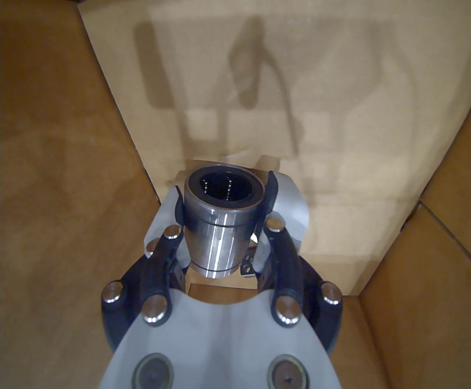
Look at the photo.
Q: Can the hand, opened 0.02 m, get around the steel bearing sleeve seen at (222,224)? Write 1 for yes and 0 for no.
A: 0
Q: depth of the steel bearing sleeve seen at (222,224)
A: Close to 0.10 m.
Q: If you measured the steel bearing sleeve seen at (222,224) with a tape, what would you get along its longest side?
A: I'd say 0.08 m.
